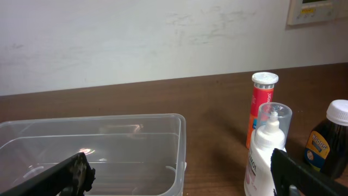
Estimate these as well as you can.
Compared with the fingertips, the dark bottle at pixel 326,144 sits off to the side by 20.3 cm right.
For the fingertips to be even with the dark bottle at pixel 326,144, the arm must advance 11.4 cm.
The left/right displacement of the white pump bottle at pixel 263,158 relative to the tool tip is 9.4 cm right.
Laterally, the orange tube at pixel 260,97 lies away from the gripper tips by 12.8 cm right.
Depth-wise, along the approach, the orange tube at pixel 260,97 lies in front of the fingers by 16.4 cm.
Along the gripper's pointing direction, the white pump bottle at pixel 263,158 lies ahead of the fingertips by 6.8 cm.
